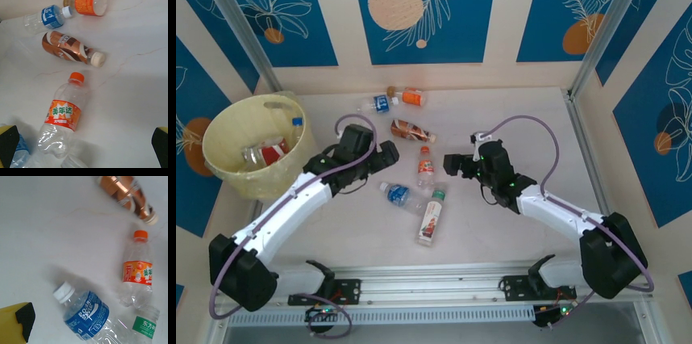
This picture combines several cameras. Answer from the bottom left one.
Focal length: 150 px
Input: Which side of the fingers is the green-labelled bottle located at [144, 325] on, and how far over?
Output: 7.5 centimeters right.
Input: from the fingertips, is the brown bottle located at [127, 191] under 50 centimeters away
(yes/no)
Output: yes
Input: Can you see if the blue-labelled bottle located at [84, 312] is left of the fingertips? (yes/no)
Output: yes
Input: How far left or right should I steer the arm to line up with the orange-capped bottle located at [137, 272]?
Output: 5.9 centimeters right, roughly.
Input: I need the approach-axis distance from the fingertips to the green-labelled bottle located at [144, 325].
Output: Around 11.8 centimeters forward.
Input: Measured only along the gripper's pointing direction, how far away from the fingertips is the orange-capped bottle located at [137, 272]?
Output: 15.8 centimeters.
